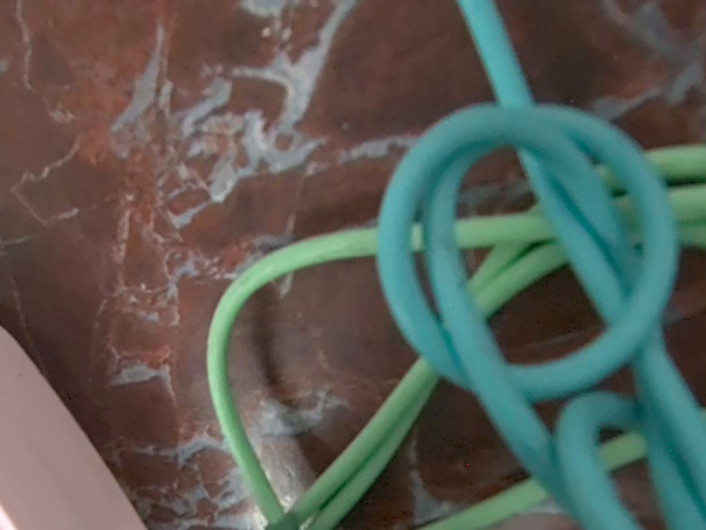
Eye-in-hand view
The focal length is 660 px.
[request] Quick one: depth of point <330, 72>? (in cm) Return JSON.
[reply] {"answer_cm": 10.7}
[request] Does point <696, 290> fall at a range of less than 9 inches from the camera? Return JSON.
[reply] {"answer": true}
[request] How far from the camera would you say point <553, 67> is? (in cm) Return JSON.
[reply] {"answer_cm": 9.6}
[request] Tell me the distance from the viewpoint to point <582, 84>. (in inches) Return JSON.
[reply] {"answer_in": 3.7}
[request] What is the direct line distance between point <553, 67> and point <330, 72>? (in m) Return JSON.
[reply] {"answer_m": 0.032}
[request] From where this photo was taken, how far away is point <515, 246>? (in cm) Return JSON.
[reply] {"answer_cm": 9.7}
